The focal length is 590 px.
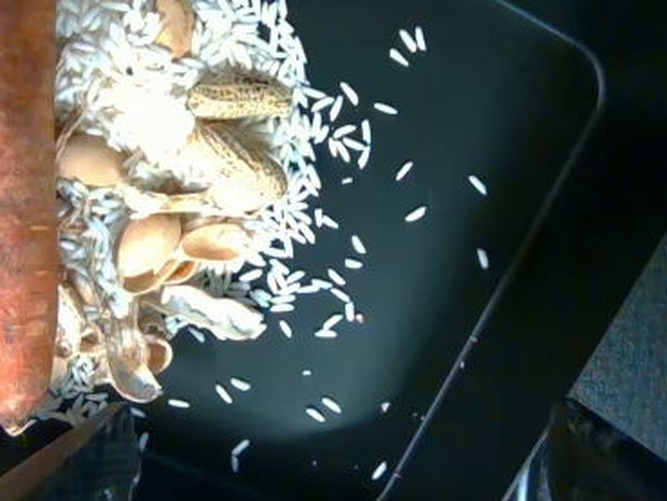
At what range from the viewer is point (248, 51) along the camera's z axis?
149 mm

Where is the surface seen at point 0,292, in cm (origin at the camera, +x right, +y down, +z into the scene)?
(-7.6, 0.9, 13.6)

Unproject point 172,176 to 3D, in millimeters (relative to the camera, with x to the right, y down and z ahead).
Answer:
(-41, -19, 150)

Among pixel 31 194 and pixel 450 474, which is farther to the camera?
pixel 450 474

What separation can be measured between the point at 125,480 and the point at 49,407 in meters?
0.093

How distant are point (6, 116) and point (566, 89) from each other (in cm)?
14.0

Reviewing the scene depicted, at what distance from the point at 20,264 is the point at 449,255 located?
11.0cm

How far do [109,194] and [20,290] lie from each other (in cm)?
3.1

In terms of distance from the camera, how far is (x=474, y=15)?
0.497 feet

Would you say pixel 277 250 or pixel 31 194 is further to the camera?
pixel 277 250

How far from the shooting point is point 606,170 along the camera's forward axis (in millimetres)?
164

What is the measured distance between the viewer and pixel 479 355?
17.6cm

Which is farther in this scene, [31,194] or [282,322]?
[282,322]

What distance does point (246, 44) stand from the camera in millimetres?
148

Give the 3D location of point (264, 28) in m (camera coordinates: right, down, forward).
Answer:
(-0.018, -0.057, 0.148)

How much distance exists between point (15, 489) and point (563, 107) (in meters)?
0.152

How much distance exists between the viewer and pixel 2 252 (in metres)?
0.132

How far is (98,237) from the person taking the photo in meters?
0.153

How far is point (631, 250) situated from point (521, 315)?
36mm

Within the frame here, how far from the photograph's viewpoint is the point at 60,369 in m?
0.166

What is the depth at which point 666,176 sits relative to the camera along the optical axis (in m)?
0.148
